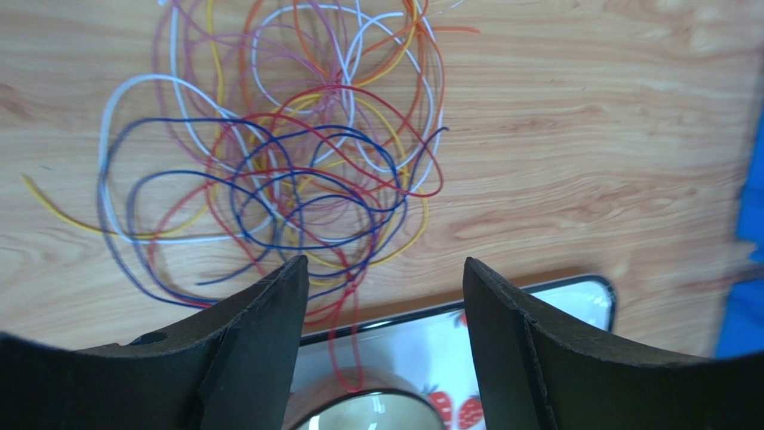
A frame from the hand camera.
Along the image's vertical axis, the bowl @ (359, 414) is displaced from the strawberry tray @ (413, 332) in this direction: down.
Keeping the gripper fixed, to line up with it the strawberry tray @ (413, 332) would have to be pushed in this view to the left.
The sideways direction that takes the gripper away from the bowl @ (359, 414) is right.
